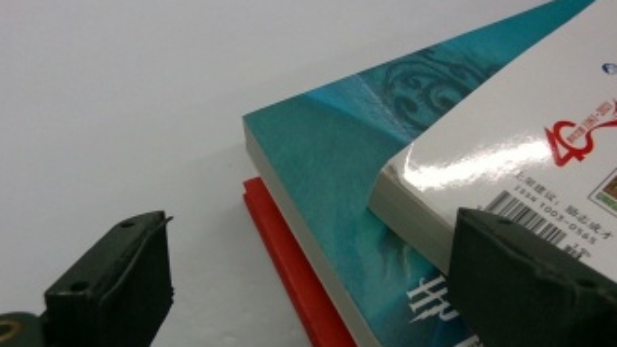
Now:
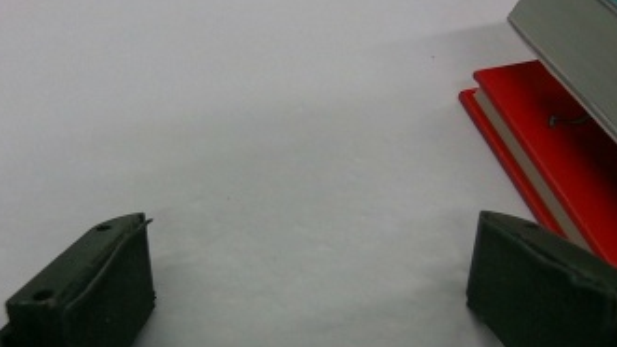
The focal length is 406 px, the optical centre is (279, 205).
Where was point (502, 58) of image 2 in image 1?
hidden
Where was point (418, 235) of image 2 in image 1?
[200, 313]
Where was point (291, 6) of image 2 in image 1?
[128, 135]
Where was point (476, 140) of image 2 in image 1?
[253, 230]
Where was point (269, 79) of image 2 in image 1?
[105, 202]
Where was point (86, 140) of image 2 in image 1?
out of view
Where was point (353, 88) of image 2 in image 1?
[167, 200]
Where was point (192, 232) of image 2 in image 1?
hidden
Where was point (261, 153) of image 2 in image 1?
hidden
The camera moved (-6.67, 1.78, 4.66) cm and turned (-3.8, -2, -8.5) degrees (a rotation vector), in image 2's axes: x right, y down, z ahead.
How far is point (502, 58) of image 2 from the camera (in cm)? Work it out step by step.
Same point in image 1: hidden, so can't triangulate
Depth ≈ 14.3 cm
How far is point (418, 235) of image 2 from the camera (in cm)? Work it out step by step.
Same point in image 1: (200, 313)
Lens distortion: small
Corrected for the turn = (200, 313) rotated by (3.8, 2, 8.5) degrees = (203, 273)
Disparity in x = 203 - 418 = -215 px
Pixels from centre = 203 - 279 = -76 px
Depth = (focal length × move right - pixels from centre × move ahead) / disparity = (406 × (-6.67) - (-76) × 4.66) / (-215) = (-2708.02 - (-354.16)) / (-215) = -2353.86 / (-215) = 10.9 cm
